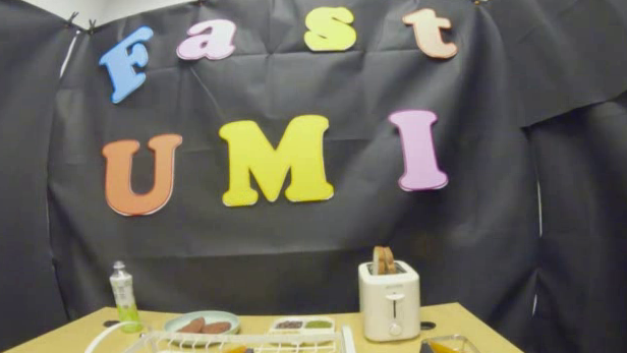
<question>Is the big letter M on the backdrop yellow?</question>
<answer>Yes, the big letter M is yellow.</answer>
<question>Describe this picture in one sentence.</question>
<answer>A light wooden table with a toaster, a bottle, a plate of brown food and other kitchen items stands before a black backdrop decorated with colourful letters.</answer>
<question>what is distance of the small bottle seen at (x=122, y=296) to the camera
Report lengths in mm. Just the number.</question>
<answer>672</answer>
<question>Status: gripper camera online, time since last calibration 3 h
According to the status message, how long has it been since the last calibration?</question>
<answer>It has been 3 hours since the last calibration.</answer>
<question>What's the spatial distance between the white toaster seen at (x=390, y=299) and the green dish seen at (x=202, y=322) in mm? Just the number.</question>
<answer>498</answer>
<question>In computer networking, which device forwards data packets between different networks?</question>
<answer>A router</answer>
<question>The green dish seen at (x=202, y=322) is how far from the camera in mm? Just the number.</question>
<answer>743</answer>
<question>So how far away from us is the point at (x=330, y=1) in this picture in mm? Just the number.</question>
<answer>1138</answer>
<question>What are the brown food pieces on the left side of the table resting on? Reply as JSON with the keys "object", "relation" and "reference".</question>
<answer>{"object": "brown food pieces", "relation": "on", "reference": "plate"}</answer>
